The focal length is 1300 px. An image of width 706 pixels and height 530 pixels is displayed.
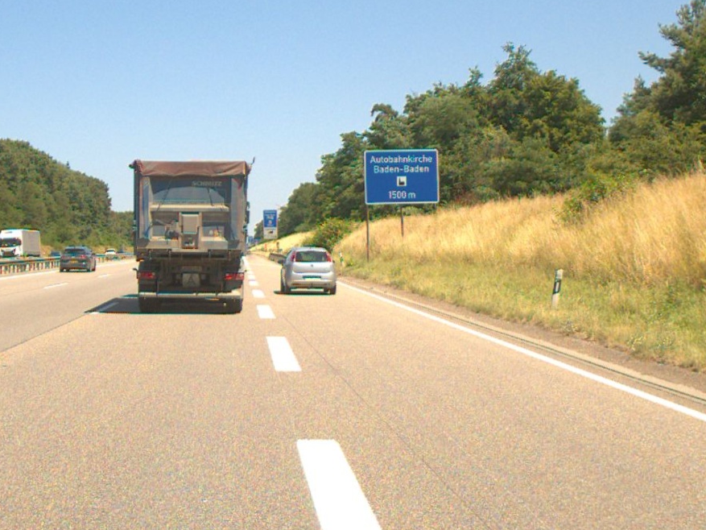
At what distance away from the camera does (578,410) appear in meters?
12.7

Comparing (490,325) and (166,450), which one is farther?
(490,325)

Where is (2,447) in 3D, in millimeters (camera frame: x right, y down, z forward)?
(-2662, 1325, 9695)

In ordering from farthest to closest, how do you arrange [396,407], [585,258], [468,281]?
[468,281] → [585,258] → [396,407]

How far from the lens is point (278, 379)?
600 inches

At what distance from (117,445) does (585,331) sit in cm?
1355

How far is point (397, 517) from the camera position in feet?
24.5

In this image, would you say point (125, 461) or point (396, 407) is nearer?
point (125, 461)

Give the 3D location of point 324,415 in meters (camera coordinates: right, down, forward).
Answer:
(-0.27, 1.32, 12.02)

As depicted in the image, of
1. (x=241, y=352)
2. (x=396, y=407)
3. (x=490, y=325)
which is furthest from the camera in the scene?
(x=490, y=325)

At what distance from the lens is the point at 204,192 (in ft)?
91.6

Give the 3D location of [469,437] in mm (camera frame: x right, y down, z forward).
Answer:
(942, 1348, 10803)

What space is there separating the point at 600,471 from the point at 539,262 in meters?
25.4

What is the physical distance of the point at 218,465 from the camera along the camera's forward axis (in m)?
9.10

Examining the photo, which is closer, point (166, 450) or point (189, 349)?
point (166, 450)

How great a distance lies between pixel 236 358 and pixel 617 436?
26.6ft

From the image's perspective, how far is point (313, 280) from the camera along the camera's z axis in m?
40.9

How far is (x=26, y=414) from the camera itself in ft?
38.3

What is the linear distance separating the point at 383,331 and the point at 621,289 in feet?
14.1

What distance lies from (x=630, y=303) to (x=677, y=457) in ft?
43.5

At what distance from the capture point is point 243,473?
889 centimetres

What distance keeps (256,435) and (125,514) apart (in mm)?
3377

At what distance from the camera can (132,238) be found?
91.1 feet
